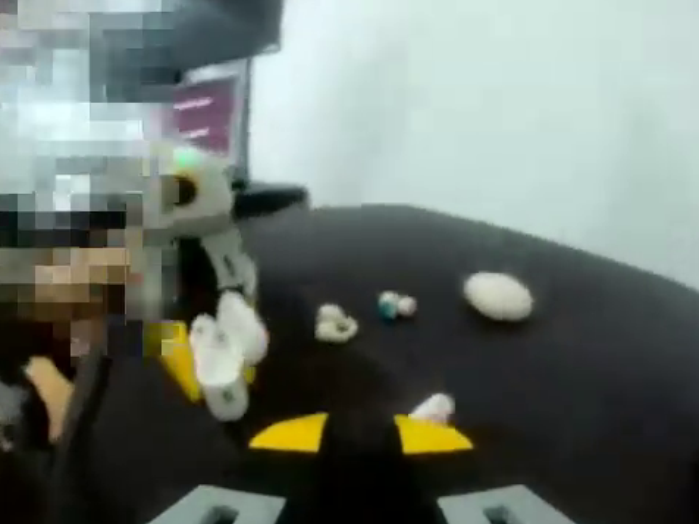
Operator: Is the point at (354,344) located more distant from the camera compared to the point at (391,231)? Format: JSON
Robot: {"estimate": false}
Operator: How far off is the point at (547,301) from whoever took this picture? In cm, please. Format: JSON
Robot: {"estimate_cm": 25.6}
Operator: Find the depth of the point at (442,190). In cm, please. Format: JSON
Robot: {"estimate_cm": 73.8}
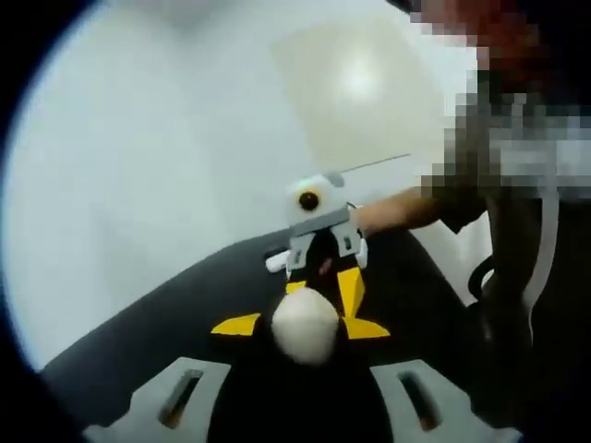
Operator: Is the point at (153,146) located more distant from the camera compared to the point at (388,353)? Format: JSON
Robot: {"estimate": true}
Operator: How far off is the point at (322,74) from whoever took this picture? In cm, please. Format: JSON
Robot: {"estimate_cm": 64.7}
Operator: Find the depth of the point at (195,137). In cm, please. Format: JSON
Robot: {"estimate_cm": 81.0}
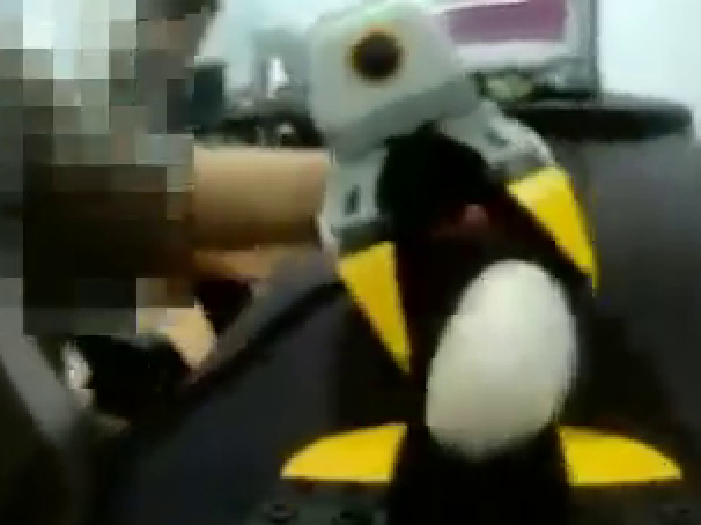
Operator: Is the point at (341,225) located more distant from the camera compared to the point at (535,394)? Format: JSON
Robot: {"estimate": true}
Operator: How far off is the point at (318,403) from whoever took this picture? In cm, please. Format: JSON
Robot: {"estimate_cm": 16.5}
Operator: Find the depth of the point at (561,241). In cm, please. Format: JSON
Robot: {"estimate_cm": 13.7}
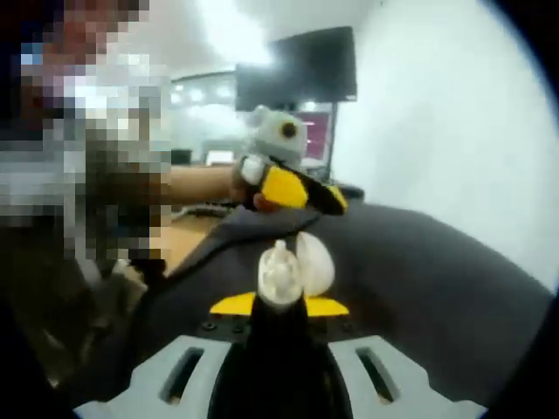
Operator: Is the white two-lobed charging case @ (295,266) located more distant from the camera compared to the point at (278,64)? Format: JSON
Robot: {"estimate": false}
Operator: How far off is the point at (420,168) from whoever took this picture? In cm, please. Format: JSON
Robot: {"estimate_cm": 64.2}
Operator: Find the depth of the dark monitor @ (297,65). In cm, please. Format: JSON
Robot: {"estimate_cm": 61.9}
